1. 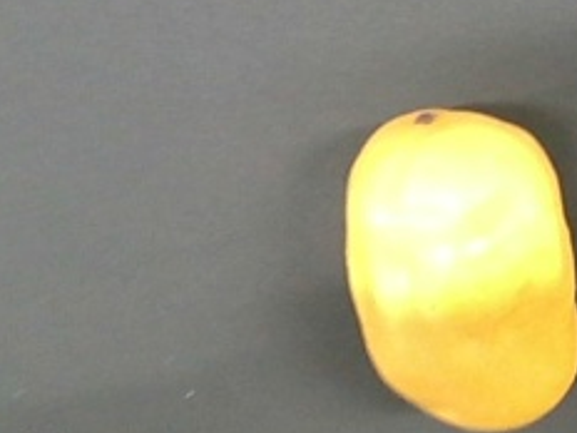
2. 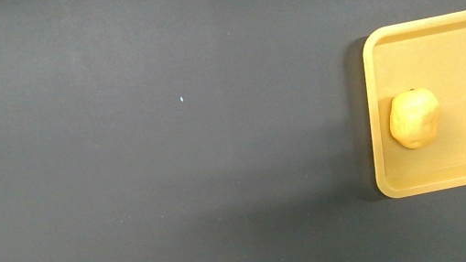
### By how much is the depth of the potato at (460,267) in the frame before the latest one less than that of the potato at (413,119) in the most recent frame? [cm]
28.1 centimeters

